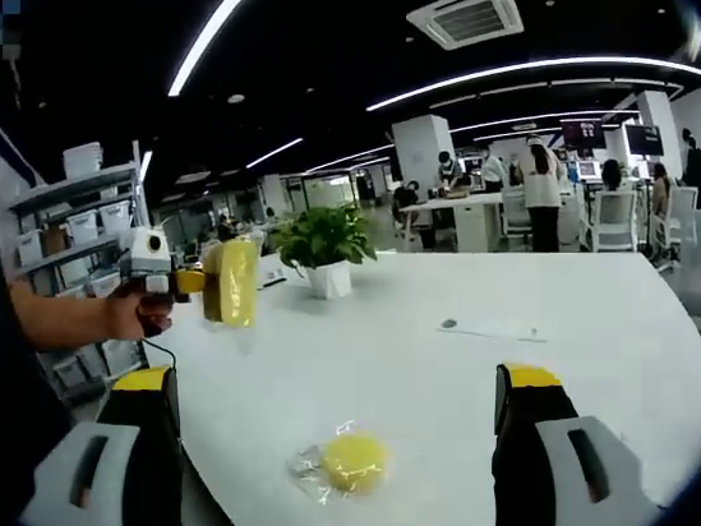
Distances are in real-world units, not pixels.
The estimated distance from pixel <499, 194> to pixel <190, 404> is 3.71 metres.
For pixel <388, 276> versus pixel <439, 138>, the deeper object is pixel <439, 138>.
By my estimate, pixel <433, 156> is 4.83 metres from the camera.
The camera is separated from pixel <517, 60> by 2.25 metres.
